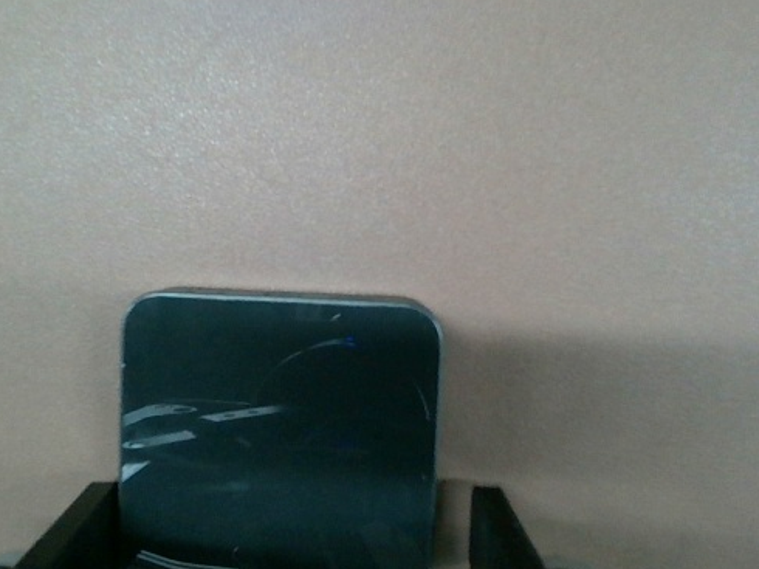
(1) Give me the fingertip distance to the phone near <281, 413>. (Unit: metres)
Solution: 0.041
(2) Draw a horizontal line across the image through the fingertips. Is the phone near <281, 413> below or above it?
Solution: above
